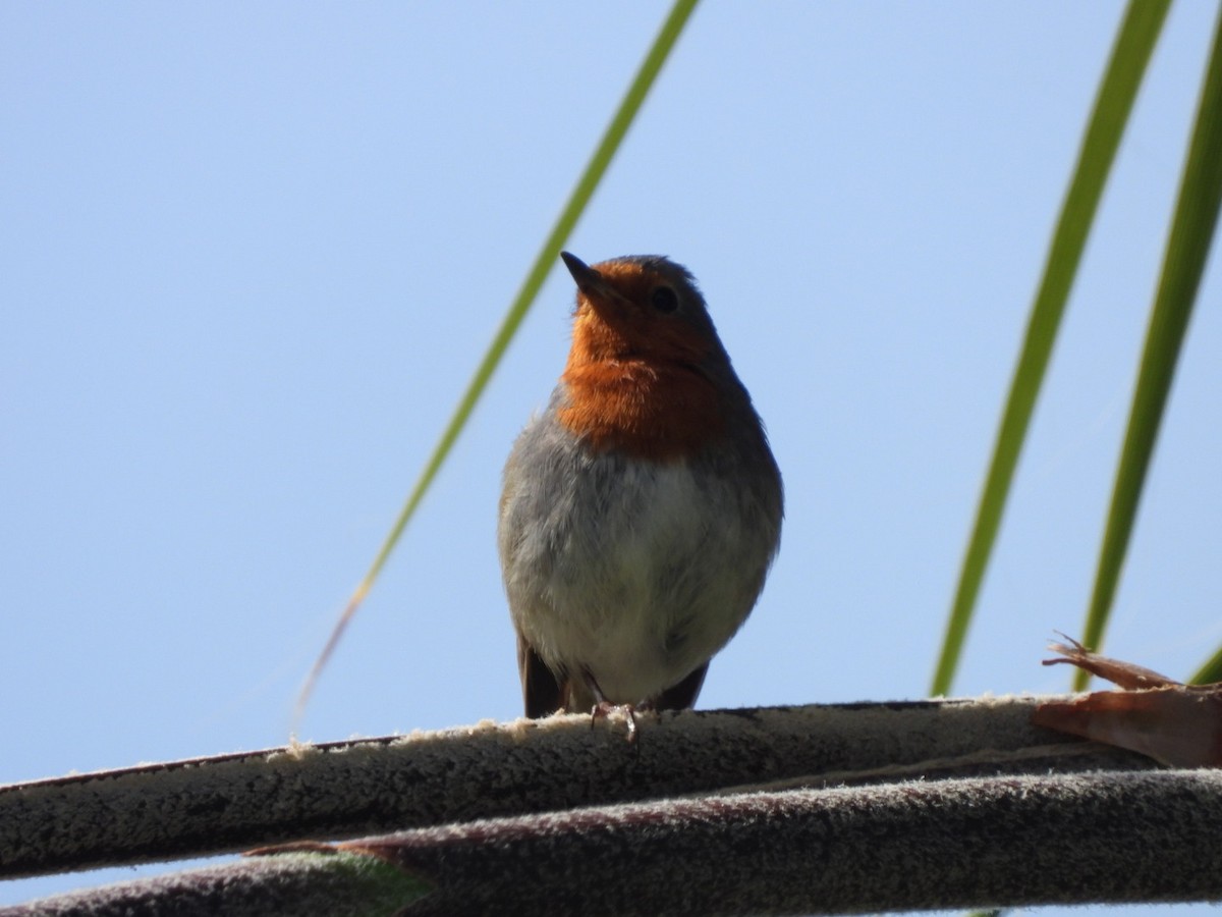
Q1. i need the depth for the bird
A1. About 51.7 centimeters

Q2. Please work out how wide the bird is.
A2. About 6.6 centimeters

